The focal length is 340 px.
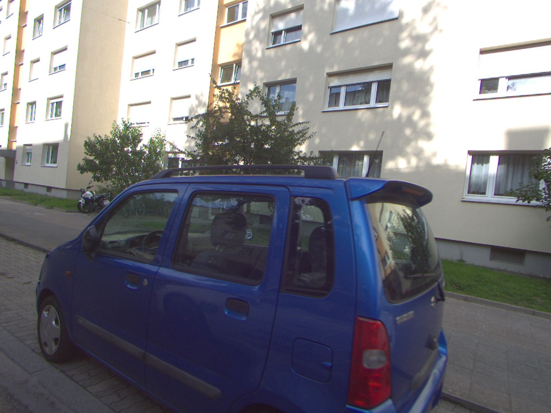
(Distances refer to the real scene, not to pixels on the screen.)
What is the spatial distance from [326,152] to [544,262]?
260 inches

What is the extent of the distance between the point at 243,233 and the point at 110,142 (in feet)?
58.5

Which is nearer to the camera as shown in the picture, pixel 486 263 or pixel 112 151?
pixel 486 263

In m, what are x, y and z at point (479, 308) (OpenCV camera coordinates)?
(3.46, 1.66, 5.60)

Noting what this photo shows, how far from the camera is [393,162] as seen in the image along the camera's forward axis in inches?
424

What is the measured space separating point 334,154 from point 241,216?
8882mm

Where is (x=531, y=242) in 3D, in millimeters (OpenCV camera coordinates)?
(6569, 889, 8475)

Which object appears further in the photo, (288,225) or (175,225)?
(175,225)

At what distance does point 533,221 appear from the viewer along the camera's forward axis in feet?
27.8

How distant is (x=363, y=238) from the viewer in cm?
147

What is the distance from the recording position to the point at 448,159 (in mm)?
9776

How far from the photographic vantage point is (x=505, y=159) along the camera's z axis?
30.9ft

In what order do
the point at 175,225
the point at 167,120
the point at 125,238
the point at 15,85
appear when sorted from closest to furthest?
the point at 175,225 → the point at 125,238 → the point at 167,120 → the point at 15,85

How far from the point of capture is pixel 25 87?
80.6 ft

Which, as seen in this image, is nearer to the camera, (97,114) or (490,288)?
(490,288)

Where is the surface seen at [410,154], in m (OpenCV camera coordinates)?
(4.19, -1.57, 10.44)

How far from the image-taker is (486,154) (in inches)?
370

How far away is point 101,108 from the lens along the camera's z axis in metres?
20.8

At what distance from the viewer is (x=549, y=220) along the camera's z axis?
22.7 ft

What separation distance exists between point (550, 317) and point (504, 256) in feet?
13.4

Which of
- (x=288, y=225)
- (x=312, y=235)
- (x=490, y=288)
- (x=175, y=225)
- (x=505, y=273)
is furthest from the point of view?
(x=505, y=273)

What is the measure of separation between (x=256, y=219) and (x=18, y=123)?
3132 centimetres

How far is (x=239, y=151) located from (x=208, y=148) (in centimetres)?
93
